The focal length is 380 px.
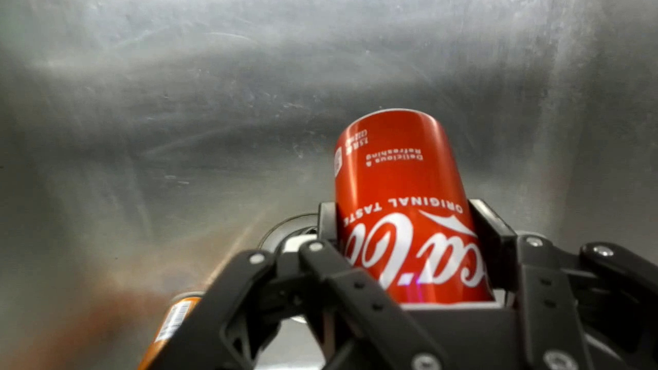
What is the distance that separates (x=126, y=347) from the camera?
0.319 metres

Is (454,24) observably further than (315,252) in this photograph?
Yes

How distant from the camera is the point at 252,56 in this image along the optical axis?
0.235 m

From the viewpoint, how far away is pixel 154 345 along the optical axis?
0.947 feet

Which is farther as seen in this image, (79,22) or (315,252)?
(79,22)

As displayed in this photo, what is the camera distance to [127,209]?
10.97 inches

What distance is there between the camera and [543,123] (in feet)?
0.798

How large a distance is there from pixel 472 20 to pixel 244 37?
0.137 m

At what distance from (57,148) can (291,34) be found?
171 mm

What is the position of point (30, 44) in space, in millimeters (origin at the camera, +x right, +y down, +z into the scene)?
(-179, -84, 224)

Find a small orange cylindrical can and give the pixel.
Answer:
(172, 324)

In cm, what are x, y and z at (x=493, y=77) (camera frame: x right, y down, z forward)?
(10.2, -6.8, 23.7)

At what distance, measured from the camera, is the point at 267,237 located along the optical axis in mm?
292

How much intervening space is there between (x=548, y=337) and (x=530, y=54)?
0.205m

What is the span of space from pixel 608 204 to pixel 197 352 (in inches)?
9.16

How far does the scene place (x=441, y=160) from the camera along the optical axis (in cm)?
15.7

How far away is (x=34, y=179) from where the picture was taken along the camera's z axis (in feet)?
0.779

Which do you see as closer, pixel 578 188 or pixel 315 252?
pixel 315 252

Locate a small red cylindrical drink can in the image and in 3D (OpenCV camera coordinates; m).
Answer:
[398, 174], at (0.026, -0.004, 0.148)

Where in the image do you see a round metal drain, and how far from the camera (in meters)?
[287, 229], 0.289 meters
